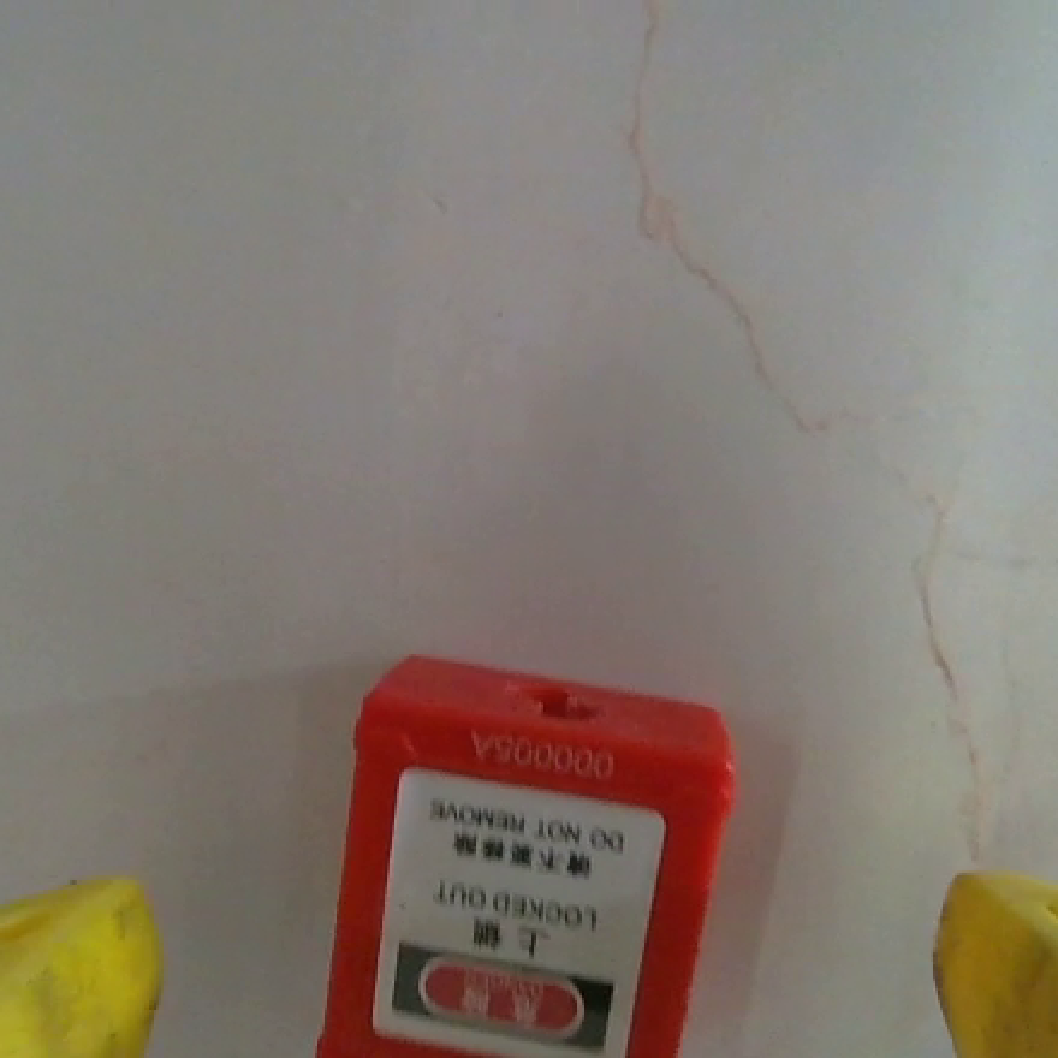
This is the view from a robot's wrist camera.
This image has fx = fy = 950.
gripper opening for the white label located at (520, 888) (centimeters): 3
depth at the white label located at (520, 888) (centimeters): 10
